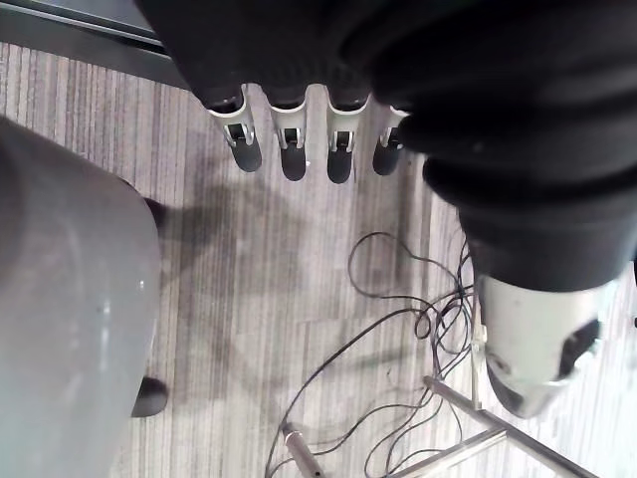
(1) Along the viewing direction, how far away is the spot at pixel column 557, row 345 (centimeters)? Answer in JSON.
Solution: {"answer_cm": 9.8}
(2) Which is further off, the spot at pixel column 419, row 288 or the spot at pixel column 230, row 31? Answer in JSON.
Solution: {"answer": "spot at pixel column 419, row 288"}
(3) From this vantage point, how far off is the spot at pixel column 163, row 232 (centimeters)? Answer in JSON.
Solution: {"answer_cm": 54.3}
